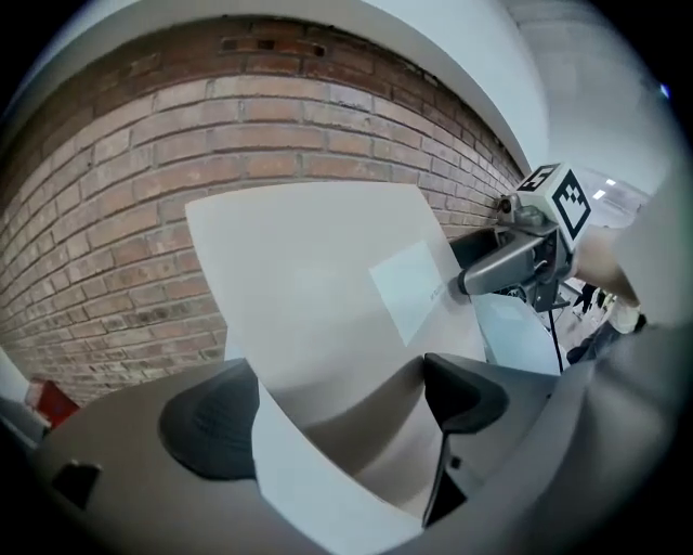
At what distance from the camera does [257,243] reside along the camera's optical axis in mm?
63

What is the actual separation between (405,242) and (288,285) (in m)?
0.084

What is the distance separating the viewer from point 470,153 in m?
0.481

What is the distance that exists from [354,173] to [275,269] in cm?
39.4

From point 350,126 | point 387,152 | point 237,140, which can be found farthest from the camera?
point 387,152

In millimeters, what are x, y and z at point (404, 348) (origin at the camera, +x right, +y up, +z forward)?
(36, -40, 85)

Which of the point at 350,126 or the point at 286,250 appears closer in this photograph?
the point at 286,250

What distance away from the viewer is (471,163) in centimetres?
50.7

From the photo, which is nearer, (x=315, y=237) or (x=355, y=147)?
(x=315, y=237)

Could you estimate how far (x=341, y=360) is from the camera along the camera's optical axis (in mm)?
66

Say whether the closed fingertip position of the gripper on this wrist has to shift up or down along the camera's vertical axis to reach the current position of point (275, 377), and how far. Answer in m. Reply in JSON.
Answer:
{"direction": "up", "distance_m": 0.017}

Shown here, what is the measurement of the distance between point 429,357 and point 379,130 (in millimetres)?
490

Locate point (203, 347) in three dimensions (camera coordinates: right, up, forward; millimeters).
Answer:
(-411, -207, 383)

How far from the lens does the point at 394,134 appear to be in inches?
13.64

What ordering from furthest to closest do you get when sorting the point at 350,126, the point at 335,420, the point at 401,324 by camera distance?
the point at 350,126 > the point at 401,324 > the point at 335,420

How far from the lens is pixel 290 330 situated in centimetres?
6.0

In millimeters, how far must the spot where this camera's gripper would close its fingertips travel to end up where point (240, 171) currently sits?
367

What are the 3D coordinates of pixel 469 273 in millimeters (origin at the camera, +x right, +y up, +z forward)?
(109, 4, 118)

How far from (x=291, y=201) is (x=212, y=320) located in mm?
455

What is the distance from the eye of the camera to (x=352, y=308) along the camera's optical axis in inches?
3.04

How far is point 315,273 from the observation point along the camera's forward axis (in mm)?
73

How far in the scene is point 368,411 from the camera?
2.52 inches

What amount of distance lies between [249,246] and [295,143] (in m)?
0.349

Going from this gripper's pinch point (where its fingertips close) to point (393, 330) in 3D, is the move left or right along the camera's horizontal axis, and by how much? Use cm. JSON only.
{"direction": "right", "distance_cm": 2.1}

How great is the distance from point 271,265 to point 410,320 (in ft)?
0.275

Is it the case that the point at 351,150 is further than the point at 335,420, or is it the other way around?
the point at 351,150

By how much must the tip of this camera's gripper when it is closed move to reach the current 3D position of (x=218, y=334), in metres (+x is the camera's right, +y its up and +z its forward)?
(-0.356, -0.107, 0.280)
